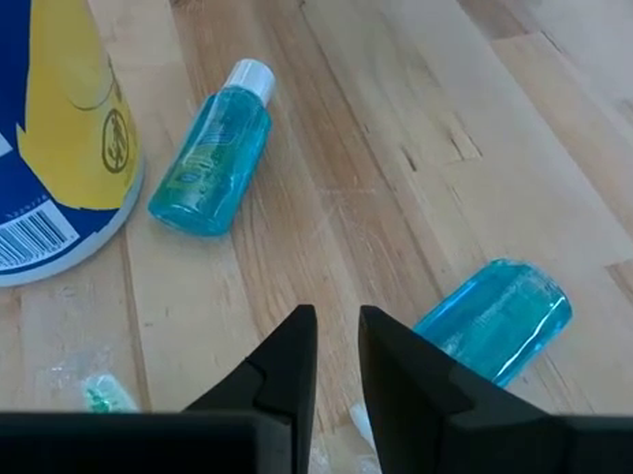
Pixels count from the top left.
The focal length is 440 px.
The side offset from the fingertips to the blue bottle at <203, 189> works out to 4.9cm left.
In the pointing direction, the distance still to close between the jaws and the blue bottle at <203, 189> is 8.2cm.
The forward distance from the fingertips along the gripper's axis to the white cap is 13.1cm.
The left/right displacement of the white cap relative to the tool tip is 3.2cm left.
